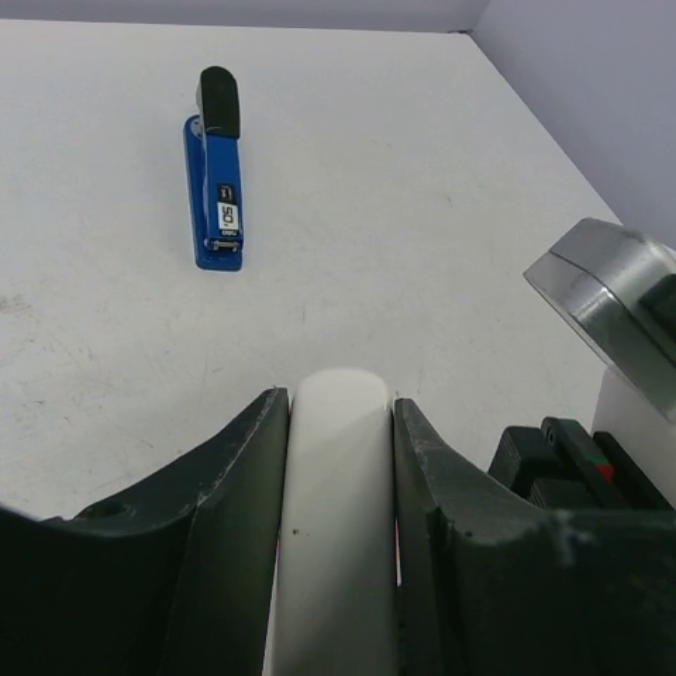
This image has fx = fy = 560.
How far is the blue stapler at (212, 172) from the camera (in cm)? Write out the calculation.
Actual size ~ 14.8 cm
Edge pixels: (210, 68), (215, 269)
Size in pixels = sqrt((215 - 210)**2 + (269 - 68)**2) = 201 px
Distance from the camera = focal length * actual size / size in pixels = 560 * 14.8 / 201 = 41.2 cm
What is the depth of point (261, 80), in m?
0.518
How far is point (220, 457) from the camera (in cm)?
9.8
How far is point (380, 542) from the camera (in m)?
0.120
